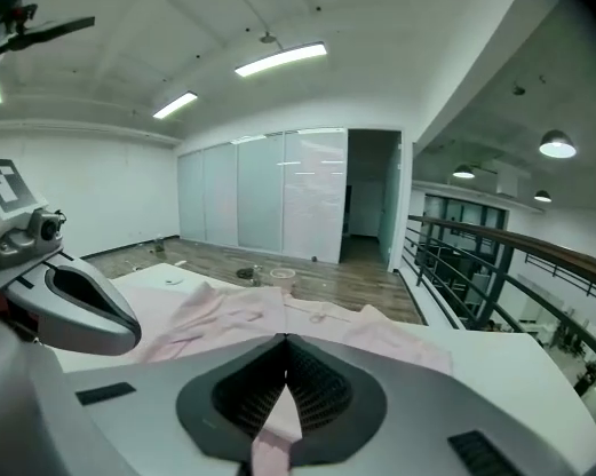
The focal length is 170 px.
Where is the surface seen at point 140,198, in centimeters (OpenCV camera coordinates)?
(-374.7, -101.4, 316.8)

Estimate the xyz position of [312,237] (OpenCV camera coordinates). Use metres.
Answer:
(0.266, -0.011, 3.049)

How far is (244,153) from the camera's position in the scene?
3.198 meters

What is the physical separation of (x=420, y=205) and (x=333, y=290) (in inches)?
185.52

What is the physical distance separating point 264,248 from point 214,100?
3638mm

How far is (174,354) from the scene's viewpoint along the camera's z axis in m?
0.170

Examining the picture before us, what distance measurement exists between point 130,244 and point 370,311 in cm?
492.2

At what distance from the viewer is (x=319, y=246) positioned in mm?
3040

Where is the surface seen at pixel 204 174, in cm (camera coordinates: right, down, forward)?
(-217.4, -151.9, 360.5)

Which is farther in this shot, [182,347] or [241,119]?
[241,119]

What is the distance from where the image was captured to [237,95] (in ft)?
9.706

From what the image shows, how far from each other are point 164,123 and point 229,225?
10.645 ft

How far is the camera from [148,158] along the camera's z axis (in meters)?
3.193

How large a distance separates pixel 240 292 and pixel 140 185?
4.772m

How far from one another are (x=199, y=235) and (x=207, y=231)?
0.332 m

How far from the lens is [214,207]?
3643mm

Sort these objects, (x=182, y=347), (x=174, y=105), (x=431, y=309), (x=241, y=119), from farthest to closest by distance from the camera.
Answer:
(x=241, y=119) → (x=174, y=105) → (x=431, y=309) → (x=182, y=347)

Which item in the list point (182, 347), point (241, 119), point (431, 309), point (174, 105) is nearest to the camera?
point (182, 347)

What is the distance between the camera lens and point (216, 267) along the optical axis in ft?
8.223

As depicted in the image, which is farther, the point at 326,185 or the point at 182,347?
the point at 326,185

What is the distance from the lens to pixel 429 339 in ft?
0.699

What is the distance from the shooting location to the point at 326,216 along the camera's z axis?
9.580 ft
